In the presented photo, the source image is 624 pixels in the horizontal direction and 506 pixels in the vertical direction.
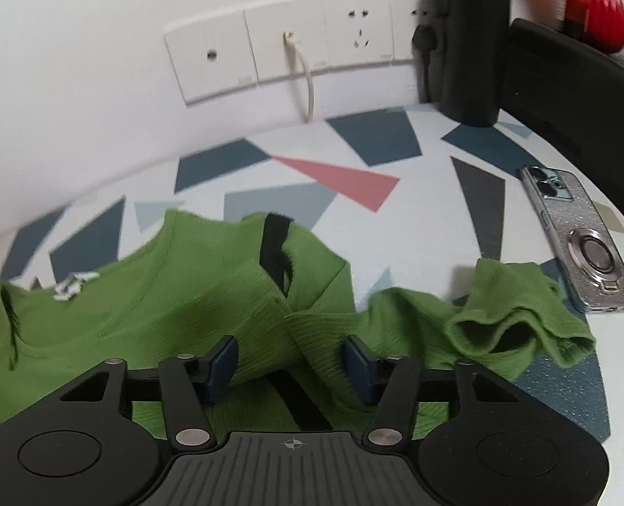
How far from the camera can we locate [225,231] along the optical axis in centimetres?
24.7

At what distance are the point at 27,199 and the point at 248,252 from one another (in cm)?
34.8

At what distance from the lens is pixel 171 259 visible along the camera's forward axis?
0.235 m

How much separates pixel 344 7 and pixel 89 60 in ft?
0.922

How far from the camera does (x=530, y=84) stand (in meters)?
0.325

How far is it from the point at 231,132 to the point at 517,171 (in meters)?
0.325

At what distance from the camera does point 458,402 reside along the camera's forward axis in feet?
0.226

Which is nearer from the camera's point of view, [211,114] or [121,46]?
[121,46]

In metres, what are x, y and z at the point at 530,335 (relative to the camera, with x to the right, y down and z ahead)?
(0.093, 0.034, 0.113)

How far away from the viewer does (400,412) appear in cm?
6.5

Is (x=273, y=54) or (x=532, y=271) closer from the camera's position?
(x=532, y=271)

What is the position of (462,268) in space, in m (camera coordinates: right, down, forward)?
(0.107, 0.011, 0.219)

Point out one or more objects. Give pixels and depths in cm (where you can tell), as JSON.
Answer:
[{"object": "white neck label", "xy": [71, 285], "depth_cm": 23.2}, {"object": "black trim strip", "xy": [274, 248], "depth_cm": 22.7}, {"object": "red vase", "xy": [597, 12]}, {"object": "black bottle", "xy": [471, 43], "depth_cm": 28.0}, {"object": "phone", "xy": [584, 239]}]

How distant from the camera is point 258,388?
0.146 m

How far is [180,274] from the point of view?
22.6 cm

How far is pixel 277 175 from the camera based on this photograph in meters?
0.309

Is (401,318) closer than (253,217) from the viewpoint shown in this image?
Yes

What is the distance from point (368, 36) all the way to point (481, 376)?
1.236 ft
